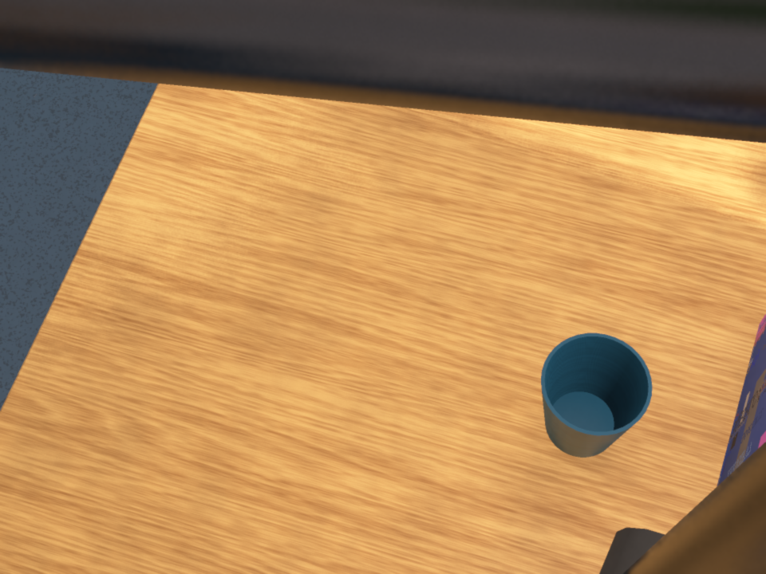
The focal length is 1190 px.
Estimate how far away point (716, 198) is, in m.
1.120
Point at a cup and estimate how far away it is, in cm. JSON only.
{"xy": [593, 392], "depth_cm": 102.4}
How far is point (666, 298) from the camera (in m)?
1.072
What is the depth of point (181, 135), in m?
1.159
